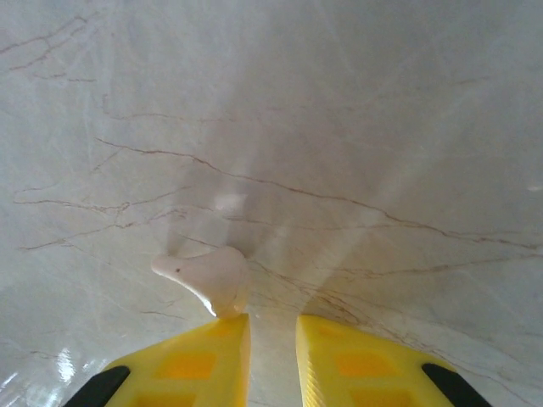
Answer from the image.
farther from lens, pixel (221, 94) or pixel (199, 251) = pixel (199, 251)
3D distance between the cream-white earbud at pixel (208, 278) and pixel (51, 114) = 0.058m
pixel (199, 223) camera range = 0.085m
